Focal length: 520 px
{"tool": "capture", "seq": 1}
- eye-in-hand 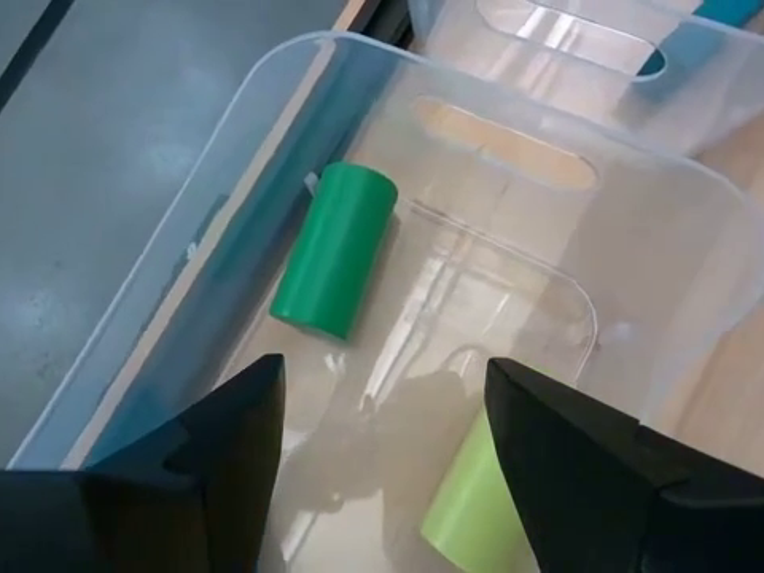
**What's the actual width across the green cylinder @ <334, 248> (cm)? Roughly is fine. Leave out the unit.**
3

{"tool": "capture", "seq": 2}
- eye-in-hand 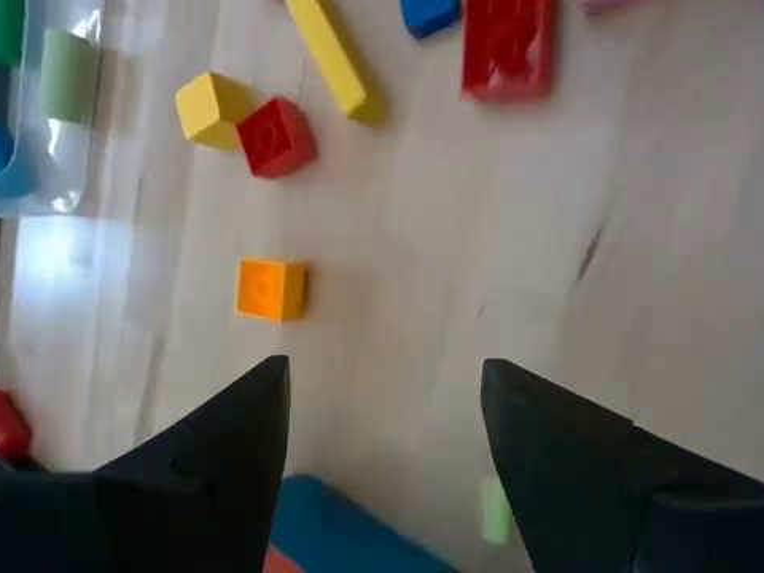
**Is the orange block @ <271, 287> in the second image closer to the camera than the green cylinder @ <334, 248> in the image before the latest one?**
no

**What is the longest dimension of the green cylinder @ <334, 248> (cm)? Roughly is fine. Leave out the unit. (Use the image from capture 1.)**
6

